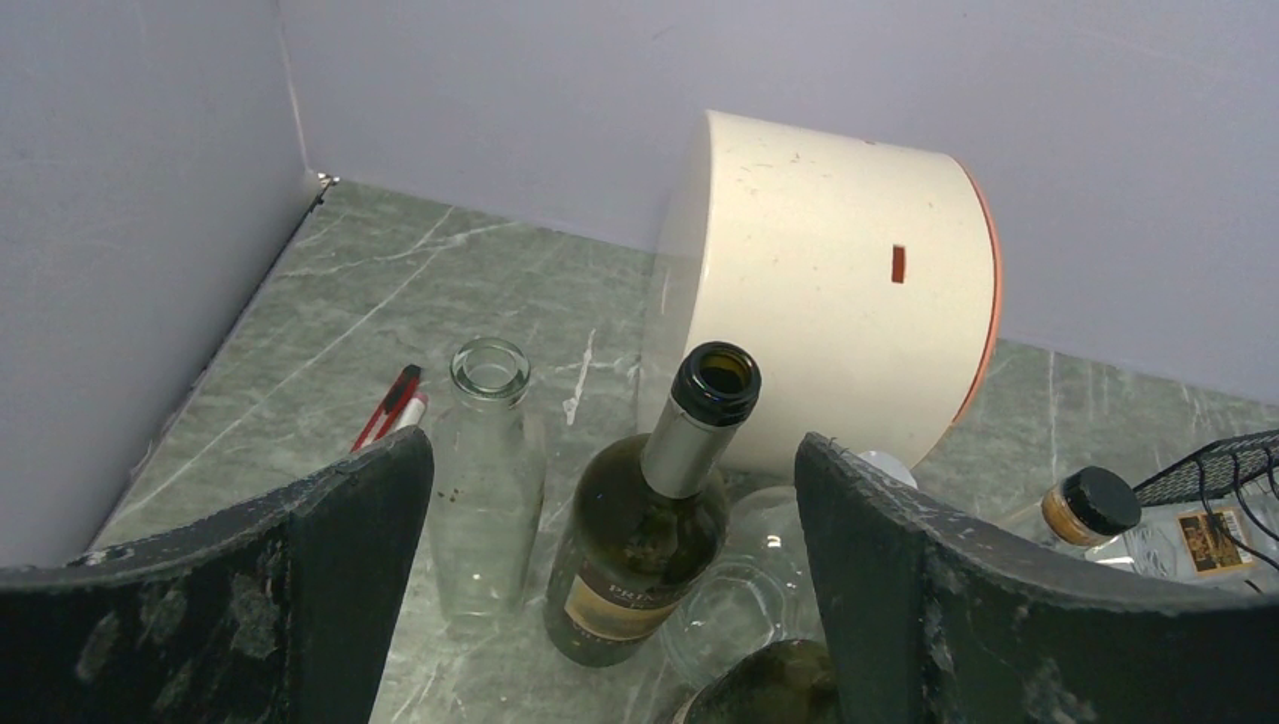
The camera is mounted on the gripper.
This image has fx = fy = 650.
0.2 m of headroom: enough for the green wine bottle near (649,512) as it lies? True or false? false
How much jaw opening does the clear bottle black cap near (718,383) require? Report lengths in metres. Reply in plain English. I'd estimate 0.027 m.
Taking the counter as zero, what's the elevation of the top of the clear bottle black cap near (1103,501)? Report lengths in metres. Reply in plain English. Its top is 0.253 m up.
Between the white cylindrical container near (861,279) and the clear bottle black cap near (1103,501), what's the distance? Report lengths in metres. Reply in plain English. I'd say 0.151 m.
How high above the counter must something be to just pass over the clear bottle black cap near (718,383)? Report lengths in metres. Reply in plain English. Its top is 0.292 m up.
